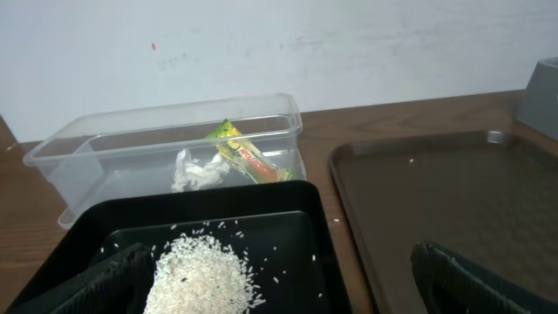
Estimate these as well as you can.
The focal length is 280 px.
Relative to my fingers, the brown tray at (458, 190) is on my right.
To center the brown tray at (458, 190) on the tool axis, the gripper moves 225 millimetres right and 123 millimetres down.
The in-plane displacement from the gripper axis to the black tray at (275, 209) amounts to 6 millimetres left and 139 millimetres down.
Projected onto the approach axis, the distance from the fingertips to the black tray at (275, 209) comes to 214 millimetres.
